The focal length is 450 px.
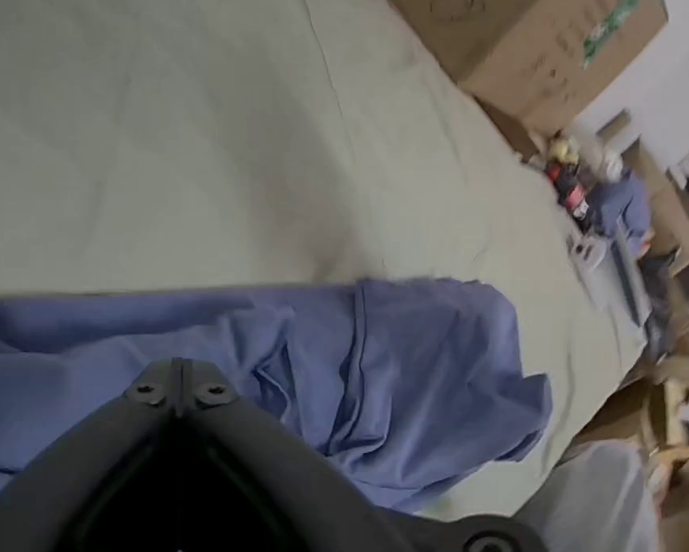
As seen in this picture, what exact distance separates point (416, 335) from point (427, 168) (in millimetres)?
282

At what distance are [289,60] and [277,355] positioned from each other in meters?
0.340

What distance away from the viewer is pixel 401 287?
13.21 inches

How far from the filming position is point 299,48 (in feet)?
1.568

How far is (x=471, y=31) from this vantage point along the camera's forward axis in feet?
2.646

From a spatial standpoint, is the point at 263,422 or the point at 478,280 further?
the point at 478,280

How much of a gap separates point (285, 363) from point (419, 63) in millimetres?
669

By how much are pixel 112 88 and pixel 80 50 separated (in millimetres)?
44

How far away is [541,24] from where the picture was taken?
75.8 centimetres

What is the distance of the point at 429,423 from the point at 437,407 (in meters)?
0.013

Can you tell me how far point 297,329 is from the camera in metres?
0.261

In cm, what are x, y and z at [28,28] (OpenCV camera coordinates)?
(-22.2, -17.6, 23.3)

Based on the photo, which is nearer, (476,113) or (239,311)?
(239,311)

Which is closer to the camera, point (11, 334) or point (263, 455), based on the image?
point (263, 455)

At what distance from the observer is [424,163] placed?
1.766 feet

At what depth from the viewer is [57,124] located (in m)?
0.225

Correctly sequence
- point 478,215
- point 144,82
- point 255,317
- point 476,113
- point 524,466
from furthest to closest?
point 476,113
point 478,215
point 524,466
point 144,82
point 255,317

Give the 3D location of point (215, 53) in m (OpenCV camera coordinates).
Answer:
(-0.111, -0.203, 0.368)

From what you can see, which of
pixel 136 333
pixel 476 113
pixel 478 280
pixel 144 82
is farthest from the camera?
pixel 476 113

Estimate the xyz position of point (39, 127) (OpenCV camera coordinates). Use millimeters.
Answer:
(-180, -85, 215)

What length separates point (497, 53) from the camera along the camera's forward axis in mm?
794

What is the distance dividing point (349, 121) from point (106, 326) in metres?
0.351

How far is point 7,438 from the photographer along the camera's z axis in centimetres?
12.8
